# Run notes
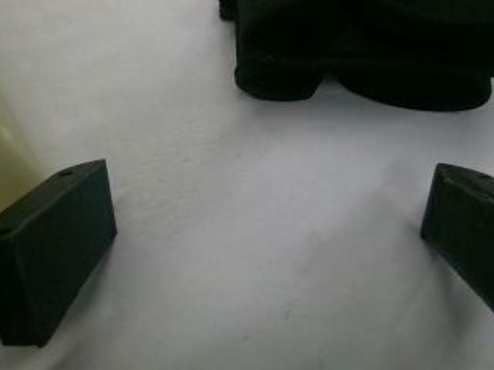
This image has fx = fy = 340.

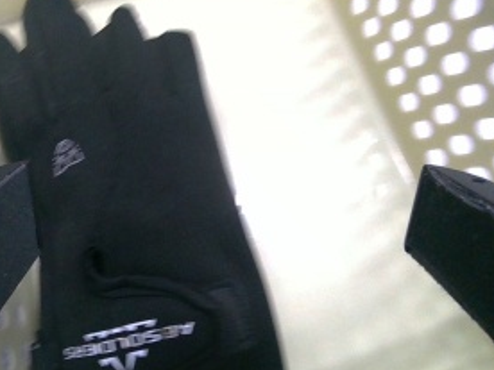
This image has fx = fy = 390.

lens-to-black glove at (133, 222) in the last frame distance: 14.5 centimeters
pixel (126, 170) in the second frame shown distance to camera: 15.1 centimeters
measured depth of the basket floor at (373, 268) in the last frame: 19.2 centimeters
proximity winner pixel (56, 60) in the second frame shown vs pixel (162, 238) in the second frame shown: Pixel (162, 238) in the second frame shown
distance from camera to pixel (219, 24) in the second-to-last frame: 13.3 centimeters
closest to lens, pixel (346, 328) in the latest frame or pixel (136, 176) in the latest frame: Pixel (136, 176) in the latest frame
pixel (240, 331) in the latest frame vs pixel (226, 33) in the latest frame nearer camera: Pixel (240, 331) in the latest frame
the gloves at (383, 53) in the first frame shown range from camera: 9.6 centimeters
